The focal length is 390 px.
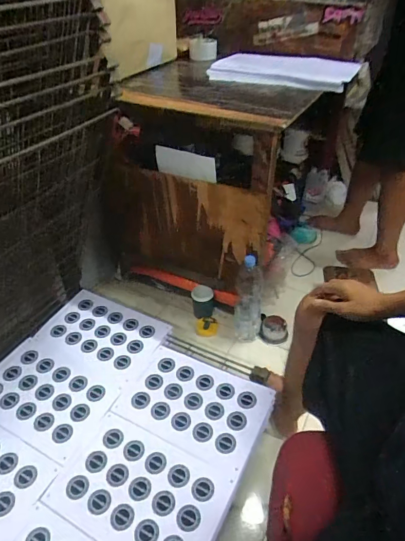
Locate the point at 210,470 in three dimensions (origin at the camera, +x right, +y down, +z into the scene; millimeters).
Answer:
(16, 404, 780)

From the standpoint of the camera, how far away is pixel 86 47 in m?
0.625

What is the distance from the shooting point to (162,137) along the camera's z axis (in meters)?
1.050

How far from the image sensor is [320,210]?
2001mm

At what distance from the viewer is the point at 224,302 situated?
4.409ft

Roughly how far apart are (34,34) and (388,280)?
180.9 cm

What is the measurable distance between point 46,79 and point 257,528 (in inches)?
39.14

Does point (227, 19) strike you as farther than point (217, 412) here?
Yes

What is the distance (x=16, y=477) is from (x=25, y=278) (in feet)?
1.598

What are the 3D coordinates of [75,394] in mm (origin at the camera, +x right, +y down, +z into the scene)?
(-301, 294, 915)

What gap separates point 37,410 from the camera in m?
0.891

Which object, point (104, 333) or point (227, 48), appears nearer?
point (104, 333)

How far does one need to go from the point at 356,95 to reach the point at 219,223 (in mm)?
1202

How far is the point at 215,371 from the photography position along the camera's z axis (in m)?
0.972

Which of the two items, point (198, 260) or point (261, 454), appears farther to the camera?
point (198, 260)

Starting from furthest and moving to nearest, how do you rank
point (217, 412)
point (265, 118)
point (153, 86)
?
point (153, 86) → point (217, 412) → point (265, 118)

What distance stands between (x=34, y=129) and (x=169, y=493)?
0.707 meters

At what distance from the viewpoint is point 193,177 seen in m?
1.119

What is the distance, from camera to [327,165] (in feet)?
6.291

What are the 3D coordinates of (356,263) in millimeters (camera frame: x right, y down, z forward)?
(650, -30, 1626)

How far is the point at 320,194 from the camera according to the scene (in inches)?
77.61

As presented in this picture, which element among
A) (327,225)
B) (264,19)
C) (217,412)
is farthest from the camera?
(327,225)

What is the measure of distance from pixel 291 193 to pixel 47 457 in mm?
1017
